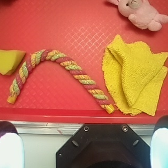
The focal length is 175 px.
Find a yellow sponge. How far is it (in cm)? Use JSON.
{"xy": [2, 60], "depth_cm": 27.9}
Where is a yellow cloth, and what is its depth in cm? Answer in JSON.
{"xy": [135, 75], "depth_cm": 28.1}
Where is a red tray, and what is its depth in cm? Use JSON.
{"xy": [79, 114], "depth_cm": 29.0}
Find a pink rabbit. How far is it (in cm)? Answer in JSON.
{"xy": [138, 10], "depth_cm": 28.6}
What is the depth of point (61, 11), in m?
0.310
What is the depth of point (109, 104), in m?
0.290
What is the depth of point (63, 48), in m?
0.305
